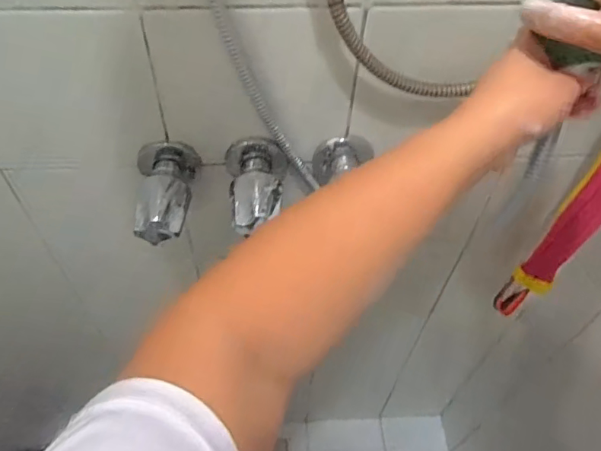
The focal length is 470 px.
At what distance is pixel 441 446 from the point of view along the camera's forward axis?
4.345 ft

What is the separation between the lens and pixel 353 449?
1347 mm

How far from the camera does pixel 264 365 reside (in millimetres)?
266

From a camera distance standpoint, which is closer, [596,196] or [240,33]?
[240,33]

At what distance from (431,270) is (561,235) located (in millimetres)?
742

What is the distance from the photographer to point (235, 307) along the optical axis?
25.1cm

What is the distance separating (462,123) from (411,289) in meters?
1.09

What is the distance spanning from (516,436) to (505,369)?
0.414 ft

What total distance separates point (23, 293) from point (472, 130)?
2.105 ft

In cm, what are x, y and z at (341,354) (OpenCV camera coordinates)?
(10.4, 33.4, 135.5)

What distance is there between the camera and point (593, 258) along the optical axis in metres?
0.70

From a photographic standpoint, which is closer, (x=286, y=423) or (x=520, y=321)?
(x=520, y=321)

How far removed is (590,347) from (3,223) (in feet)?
2.74

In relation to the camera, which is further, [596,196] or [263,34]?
[596,196]

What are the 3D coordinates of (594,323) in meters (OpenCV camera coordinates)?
(0.416, 0.131, 0.721)

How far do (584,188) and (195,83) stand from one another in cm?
45.6

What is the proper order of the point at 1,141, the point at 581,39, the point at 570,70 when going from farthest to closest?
the point at 1,141 → the point at 570,70 → the point at 581,39

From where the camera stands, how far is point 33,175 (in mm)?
591

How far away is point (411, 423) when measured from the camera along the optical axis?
135.6cm

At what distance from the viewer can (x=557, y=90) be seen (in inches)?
11.72

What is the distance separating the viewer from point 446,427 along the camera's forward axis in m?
1.32

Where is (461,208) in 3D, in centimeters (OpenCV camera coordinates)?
(41.6, -5.5, 126.1)

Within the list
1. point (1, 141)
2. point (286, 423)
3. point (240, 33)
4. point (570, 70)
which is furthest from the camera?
point (286, 423)
